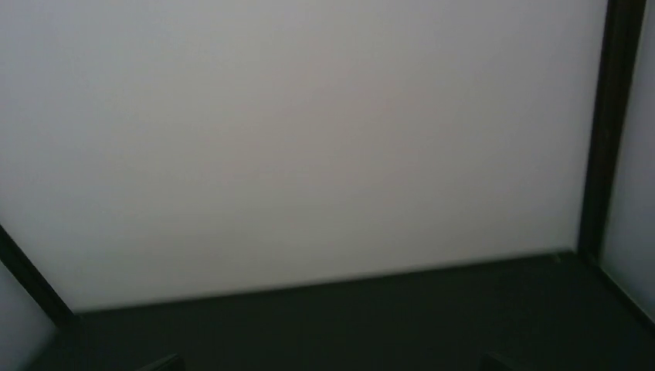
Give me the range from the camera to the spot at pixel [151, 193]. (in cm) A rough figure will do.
64 centimetres
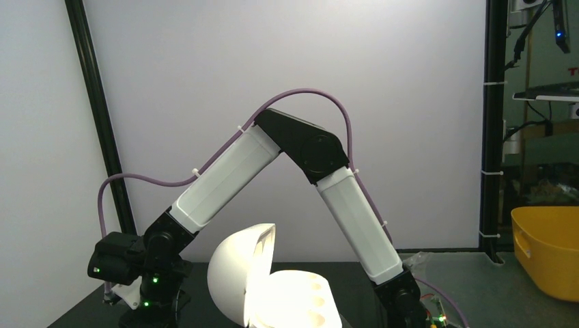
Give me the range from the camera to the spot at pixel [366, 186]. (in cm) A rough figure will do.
78 centimetres
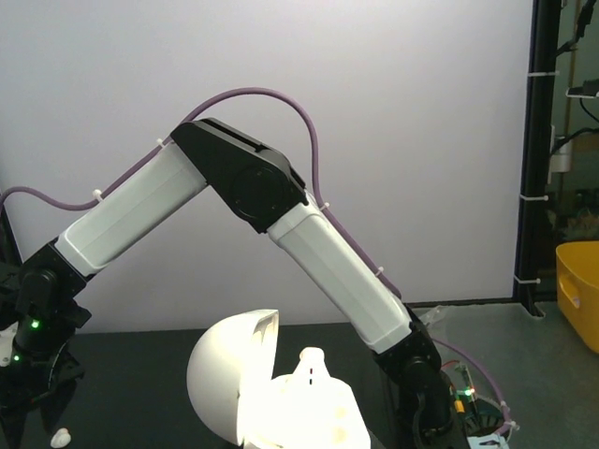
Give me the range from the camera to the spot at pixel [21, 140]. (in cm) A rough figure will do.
76 centimetres
